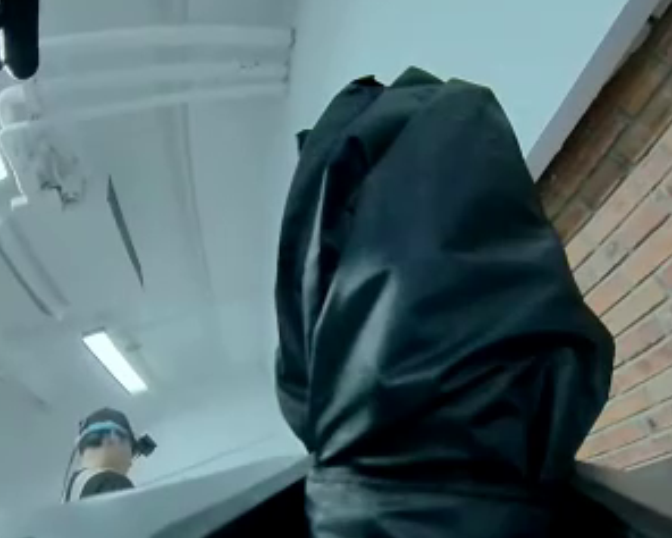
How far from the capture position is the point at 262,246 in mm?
2996

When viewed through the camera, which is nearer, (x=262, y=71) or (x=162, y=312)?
(x=262, y=71)

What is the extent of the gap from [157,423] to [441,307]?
502.7 centimetres

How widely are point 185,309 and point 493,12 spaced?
3.50 m

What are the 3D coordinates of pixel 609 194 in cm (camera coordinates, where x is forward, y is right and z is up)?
(54.2, 54.0, 16.6)

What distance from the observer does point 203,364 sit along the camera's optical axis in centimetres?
439.0

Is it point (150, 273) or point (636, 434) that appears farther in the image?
point (150, 273)

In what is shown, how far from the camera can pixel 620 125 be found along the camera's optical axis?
0.49 m

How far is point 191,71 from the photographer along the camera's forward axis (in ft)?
4.97

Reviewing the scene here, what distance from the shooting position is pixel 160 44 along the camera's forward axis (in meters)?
1.38

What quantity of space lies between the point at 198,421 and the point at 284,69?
410.6 cm

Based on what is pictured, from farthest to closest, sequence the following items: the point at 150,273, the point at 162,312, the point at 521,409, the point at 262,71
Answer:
the point at 162,312, the point at 150,273, the point at 262,71, the point at 521,409

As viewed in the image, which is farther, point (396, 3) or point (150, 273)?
point (150, 273)

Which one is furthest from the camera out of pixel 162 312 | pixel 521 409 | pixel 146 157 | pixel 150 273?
pixel 162 312

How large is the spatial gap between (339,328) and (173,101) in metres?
1.89

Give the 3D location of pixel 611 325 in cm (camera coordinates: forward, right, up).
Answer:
(57.6, 59.0, -12.0)

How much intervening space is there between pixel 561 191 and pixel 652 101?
0.27 m

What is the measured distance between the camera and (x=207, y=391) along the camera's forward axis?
14.620 ft

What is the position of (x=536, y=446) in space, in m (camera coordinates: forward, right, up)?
(0.069, 0.048, -0.045)

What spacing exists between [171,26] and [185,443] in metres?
4.25

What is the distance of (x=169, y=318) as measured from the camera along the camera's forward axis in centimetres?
344.5

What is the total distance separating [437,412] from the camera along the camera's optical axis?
0.241 ft

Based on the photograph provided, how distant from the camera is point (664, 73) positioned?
15.26 inches
